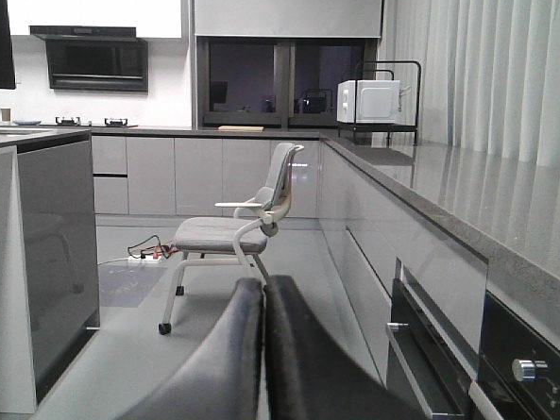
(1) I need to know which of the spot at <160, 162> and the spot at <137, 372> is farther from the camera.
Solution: spot at <160, 162>
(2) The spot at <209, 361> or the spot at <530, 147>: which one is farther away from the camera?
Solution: spot at <530, 147>
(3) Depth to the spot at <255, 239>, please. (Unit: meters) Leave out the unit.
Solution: 2.14
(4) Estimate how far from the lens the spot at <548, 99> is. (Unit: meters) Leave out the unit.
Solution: 1.76
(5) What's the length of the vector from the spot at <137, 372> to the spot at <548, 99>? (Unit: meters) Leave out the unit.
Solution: 1.86
